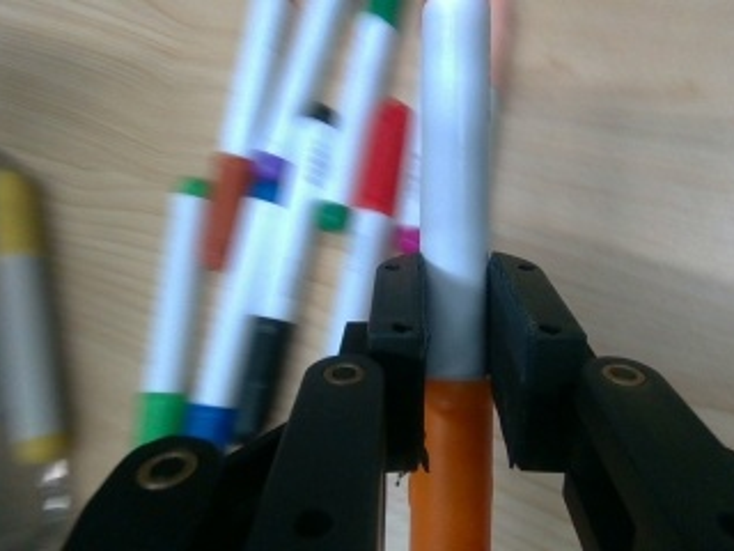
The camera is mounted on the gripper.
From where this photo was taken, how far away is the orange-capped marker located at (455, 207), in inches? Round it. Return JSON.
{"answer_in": 4}
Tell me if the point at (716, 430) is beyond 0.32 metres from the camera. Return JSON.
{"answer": false}
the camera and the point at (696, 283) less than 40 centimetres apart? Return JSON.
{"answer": true}
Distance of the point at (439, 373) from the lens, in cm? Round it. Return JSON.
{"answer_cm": 9}
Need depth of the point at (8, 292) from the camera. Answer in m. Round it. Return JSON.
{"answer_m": 0.23}
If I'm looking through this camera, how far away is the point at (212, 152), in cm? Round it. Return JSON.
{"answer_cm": 23}
